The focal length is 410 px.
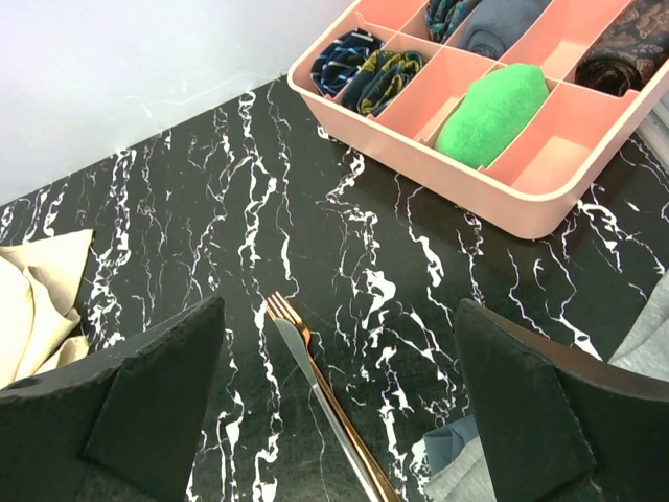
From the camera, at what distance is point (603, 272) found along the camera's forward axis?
32.2cm

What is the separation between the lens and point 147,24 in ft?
1.579

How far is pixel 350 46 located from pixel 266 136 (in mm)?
155

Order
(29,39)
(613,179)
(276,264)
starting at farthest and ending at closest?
(29,39)
(276,264)
(613,179)

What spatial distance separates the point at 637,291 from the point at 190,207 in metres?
0.474

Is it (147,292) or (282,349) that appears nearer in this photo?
(282,349)

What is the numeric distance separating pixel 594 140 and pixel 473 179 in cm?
12.9

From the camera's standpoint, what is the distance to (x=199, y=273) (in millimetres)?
467

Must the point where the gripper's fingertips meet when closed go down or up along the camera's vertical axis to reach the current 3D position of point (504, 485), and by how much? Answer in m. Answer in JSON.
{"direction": "down", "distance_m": 0.040}

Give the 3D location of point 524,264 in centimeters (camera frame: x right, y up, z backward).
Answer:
(15.8, -0.7, -34.6)

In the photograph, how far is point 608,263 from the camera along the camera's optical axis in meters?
0.323

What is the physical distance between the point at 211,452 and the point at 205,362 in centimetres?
28.7

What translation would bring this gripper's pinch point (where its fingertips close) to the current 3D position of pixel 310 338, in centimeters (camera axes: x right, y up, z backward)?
(-2.4, -5.8, -23.5)

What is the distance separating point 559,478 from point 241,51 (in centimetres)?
57.6

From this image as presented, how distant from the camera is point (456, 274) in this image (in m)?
0.363

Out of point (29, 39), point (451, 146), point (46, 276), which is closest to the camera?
point (451, 146)

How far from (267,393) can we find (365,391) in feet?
0.308

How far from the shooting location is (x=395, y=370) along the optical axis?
0.345 m

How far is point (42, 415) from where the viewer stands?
0.061 metres

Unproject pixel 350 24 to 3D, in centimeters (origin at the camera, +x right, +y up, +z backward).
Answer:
(1.3, 25.3, -44.5)

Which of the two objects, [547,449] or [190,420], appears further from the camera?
[190,420]

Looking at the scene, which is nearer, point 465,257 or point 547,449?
point 547,449

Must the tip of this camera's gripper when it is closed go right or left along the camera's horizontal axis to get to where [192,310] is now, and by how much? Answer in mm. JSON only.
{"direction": "left", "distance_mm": 44}

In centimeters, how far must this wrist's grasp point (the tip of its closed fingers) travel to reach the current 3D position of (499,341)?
6.1

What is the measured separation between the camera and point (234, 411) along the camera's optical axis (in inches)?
14.91

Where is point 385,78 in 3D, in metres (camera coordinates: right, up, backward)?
(0.047, 0.180, -0.416)

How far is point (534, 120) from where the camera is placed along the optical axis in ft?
1.062
